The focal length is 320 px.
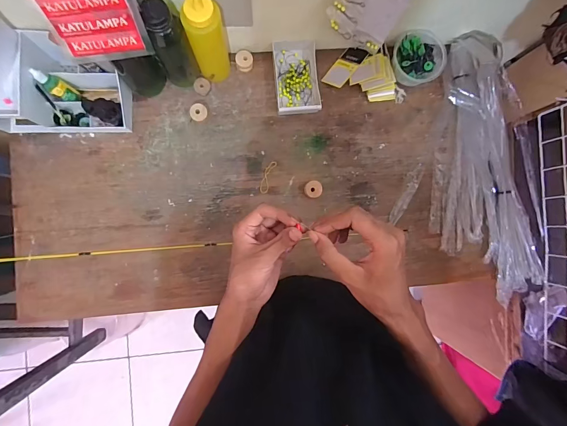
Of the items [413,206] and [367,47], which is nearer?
[367,47]

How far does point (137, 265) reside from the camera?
623mm

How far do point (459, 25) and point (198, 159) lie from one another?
55.5cm

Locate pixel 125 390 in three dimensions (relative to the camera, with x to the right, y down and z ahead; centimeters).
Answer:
(-69.8, 78.4, 143.2)

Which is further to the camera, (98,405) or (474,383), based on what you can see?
(98,405)

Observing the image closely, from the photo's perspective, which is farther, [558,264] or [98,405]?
[98,405]

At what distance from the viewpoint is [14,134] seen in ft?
2.017

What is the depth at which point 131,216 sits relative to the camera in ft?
2.042

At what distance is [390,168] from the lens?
2.173 feet

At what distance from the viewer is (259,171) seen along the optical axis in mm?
644

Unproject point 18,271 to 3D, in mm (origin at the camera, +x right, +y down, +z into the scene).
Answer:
(-491, 109, 600)

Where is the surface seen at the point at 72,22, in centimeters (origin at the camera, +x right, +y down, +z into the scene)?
(-27.5, -24.7, 42.2)

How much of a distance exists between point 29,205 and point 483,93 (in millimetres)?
880

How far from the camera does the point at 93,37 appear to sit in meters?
0.445

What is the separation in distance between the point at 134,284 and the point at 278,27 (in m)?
0.549

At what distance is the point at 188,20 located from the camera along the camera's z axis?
0.472 m

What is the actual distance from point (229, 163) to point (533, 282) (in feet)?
2.040

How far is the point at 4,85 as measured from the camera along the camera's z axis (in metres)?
0.538

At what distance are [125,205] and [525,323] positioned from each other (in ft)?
2.992

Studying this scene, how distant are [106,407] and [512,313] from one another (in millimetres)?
1576

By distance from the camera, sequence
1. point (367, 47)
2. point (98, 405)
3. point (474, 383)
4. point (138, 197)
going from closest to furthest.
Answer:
1. point (367, 47)
2. point (138, 197)
3. point (474, 383)
4. point (98, 405)

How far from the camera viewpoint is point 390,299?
12.67 inches

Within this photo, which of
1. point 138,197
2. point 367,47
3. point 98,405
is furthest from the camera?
point 98,405
